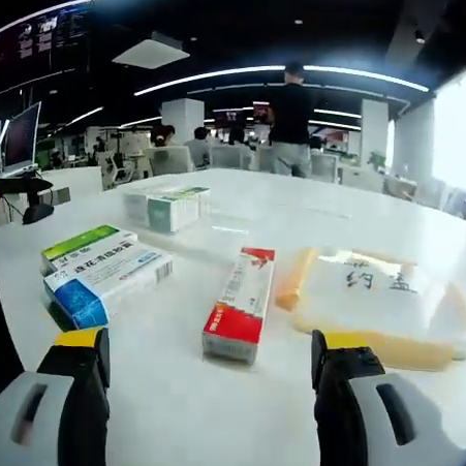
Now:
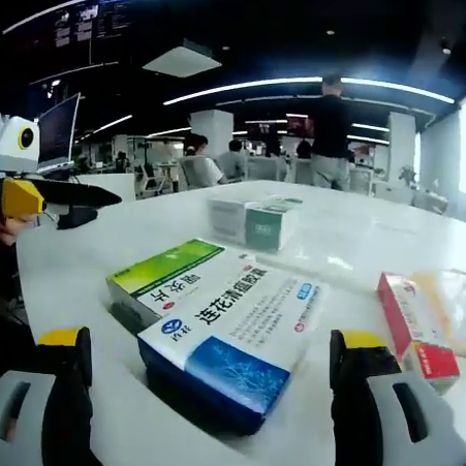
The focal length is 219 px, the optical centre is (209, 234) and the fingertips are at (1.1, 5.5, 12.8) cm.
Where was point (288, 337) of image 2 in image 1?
[112, 281]
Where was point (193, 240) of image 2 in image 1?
[104, 225]
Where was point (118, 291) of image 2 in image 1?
[45, 260]
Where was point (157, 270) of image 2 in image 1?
[69, 245]
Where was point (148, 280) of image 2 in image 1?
[61, 252]
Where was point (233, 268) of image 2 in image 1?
[113, 242]
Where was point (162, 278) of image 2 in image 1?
[69, 250]
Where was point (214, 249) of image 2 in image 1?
[111, 231]
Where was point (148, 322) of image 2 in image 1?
[51, 273]
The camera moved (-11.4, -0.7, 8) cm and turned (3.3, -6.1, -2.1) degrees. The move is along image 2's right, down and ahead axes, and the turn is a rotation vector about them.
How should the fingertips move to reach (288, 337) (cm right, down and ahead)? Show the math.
Match in image 1: (112, 281)
Lens distortion: too large to triangulate
Estimated depth ≈ 10.8 cm
Right of the camera ≈ 4.4 cm
Down from the camera ≈ 5.8 cm
Offset = (right, down, depth) - fingertips = (4.4, 5.8, 10.8) - (1.1, 5.5, 12.8) = (3.3, 0.3, -2.0) cm
Would closing now pinch that exact spot? maybe
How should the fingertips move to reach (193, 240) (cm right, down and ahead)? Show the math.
Match in image 1: (104, 225)
Lens distortion: too large to triangulate
Estimated depth ≈ 25.3 cm
Right of the camera = (x - centre x) × depth / focal length = (193 - 209) × 25.3 / 219 = -1.8 cm
Down from the camera = (y - centre y) × depth / focal length = (240 - 234) × 25.3 / 219 = 0.7 cm
Offset = (right, down, depth) - fingertips = (-1.8, 0.7, 25.3) - (1.1, 5.5, 12.8) = (-2.9, -4.8, 12.5) cm
Would closing now pinch that exact spot? no
